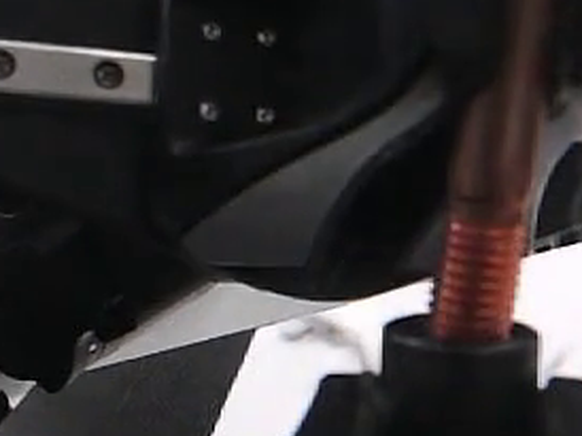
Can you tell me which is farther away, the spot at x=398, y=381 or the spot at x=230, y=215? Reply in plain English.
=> That's the spot at x=230, y=215.
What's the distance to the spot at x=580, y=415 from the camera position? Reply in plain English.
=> The spot at x=580, y=415 sits about 4.1 inches away.
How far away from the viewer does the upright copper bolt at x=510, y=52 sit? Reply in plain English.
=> Roughly 3.9 inches from the viewpoint.
